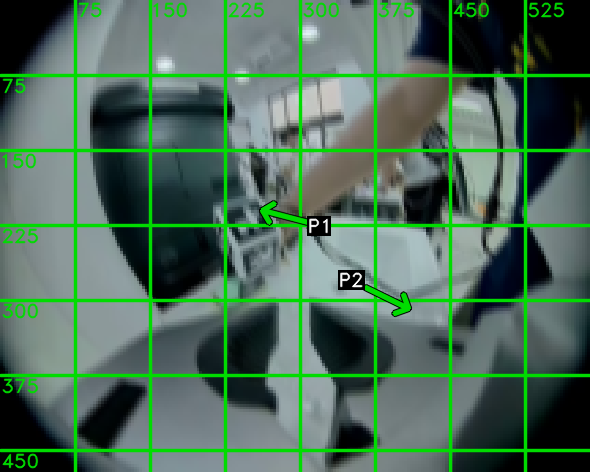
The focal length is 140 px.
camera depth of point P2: 20 cm
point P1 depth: 18 cm
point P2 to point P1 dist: 31 cm
